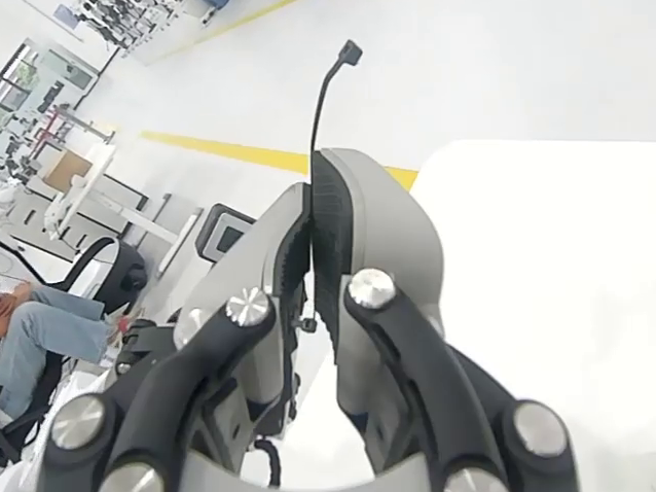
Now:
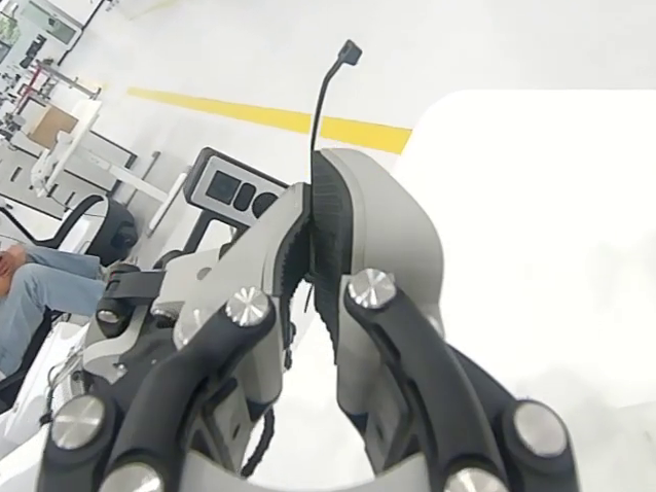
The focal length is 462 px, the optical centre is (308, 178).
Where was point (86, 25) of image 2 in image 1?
[103, 71]
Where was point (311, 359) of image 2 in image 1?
[317, 407]
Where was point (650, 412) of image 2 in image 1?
[654, 464]
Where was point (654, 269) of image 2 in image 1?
[651, 317]
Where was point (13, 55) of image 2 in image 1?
[31, 100]
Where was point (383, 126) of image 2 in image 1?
[390, 168]
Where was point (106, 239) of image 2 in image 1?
[115, 282]
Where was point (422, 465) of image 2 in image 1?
on the gripper
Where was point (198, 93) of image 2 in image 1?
[209, 136]
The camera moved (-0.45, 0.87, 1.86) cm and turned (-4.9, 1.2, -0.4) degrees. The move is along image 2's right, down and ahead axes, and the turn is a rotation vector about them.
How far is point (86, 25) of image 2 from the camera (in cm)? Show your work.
Same point in image 1: (103, 71)
Lens distortion: small
Corrected for the turn = (103, 71) rotated by (4.9, -1.2, 0.4) degrees = (87, 26)
Disparity in x = 87 - 86 = 1 px, too small to triangulate
Depth by eye ≈ 605.0 cm
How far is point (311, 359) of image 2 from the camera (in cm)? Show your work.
Same point in image 1: (317, 407)
Lens distortion: small
Corrected for the turn = (317, 407) rotated by (4.9, -1.2, 0.4) degrees = (306, 360)
Disparity in x = 306 - 311 = -5 px, too small to triangulate
Depth by eye ≈ 48.4 cm
